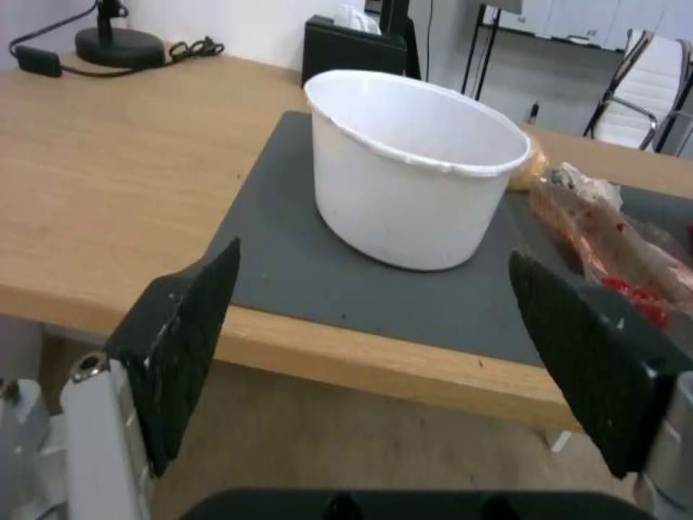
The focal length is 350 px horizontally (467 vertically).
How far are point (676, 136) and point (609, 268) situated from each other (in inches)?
135.23

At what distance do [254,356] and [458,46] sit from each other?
303.8 centimetres

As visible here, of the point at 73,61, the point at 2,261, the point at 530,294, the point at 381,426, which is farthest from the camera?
the point at 381,426

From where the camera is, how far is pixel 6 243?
0.951ft

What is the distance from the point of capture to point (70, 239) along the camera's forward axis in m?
0.305

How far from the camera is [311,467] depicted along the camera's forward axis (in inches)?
41.96

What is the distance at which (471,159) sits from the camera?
41.8cm

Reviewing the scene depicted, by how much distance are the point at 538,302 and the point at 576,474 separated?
1372mm

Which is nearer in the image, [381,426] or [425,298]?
[425,298]

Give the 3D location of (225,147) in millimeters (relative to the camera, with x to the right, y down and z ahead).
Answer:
(-163, -115, 474)

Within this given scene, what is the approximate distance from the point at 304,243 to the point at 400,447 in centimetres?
94.5

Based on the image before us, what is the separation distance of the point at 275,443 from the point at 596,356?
3.721ft

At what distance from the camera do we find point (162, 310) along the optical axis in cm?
8.7

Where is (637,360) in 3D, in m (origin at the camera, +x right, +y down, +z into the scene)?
(0.062, 0.016, 0.074)

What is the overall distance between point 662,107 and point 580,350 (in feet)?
9.809

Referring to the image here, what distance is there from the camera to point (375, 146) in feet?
0.923

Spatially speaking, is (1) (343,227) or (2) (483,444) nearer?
(1) (343,227)

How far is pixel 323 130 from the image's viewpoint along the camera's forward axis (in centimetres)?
31.9

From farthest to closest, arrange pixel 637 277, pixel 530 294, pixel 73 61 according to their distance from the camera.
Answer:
pixel 73 61 > pixel 637 277 > pixel 530 294

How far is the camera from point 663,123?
2275mm

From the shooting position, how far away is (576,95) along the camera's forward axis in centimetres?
290.5

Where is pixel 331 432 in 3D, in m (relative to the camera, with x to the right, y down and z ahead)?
(-0.047, 0.422, 1.144)

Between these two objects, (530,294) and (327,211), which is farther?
(327,211)
